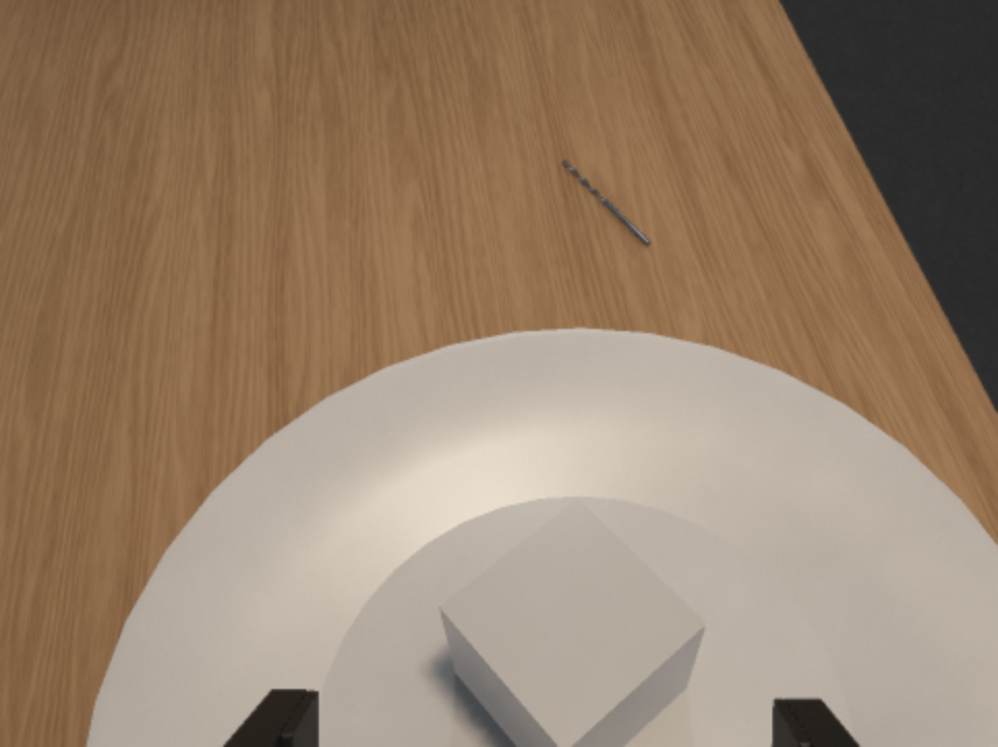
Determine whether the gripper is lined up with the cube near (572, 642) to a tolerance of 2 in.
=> Yes.
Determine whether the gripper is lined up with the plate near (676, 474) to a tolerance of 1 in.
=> No.
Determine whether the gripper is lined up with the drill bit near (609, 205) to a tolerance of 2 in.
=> No.
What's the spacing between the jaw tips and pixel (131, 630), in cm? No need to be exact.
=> 17 cm.
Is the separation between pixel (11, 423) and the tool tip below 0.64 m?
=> Yes.
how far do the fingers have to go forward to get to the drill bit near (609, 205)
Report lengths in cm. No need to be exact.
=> 25 cm.
